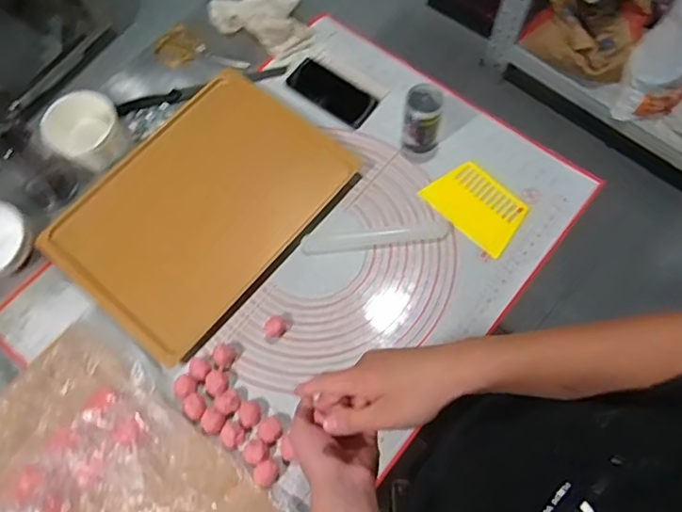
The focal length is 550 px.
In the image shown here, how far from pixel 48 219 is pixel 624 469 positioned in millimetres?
901

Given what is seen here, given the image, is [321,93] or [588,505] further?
[321,93]

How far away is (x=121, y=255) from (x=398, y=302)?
435 millimetres

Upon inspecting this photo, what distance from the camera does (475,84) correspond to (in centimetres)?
209.4

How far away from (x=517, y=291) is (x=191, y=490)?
1.745 ft

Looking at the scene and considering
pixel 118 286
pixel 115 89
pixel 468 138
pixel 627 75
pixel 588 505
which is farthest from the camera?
pixel 115 89

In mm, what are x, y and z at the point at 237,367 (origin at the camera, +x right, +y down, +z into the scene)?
(-149, 161, 801)

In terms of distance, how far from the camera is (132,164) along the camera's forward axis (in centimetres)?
92.7

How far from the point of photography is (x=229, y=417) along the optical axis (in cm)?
76.6

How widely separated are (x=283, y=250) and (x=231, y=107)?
0.263 m

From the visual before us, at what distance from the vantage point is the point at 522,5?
1.616 metres

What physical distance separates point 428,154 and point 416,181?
0.157 ft

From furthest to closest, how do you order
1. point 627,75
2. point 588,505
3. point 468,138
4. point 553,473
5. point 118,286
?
1. point 627,75
2. point 468,138
3. point 118,286
4. point 553,473
5. point 588,505

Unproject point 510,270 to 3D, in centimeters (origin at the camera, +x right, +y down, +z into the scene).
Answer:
(25.6, 2.2, 83.9)

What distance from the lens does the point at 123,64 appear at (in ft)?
7.304

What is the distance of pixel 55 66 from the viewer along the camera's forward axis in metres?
2.080

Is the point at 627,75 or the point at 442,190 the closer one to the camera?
the point at 442,190

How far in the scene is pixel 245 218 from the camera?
901 mm

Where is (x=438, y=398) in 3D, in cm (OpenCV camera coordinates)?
(8.2, 11.9, 46.3)

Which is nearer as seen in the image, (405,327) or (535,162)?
(405,327)

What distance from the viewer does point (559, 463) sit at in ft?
1.184

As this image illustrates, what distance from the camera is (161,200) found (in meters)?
0.905

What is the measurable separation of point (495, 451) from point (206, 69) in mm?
870
